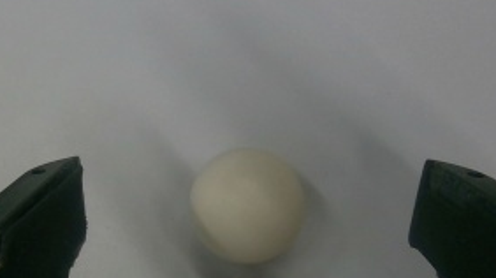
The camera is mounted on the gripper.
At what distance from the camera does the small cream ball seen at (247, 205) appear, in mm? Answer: 123
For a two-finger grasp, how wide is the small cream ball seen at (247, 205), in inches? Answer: 1.5
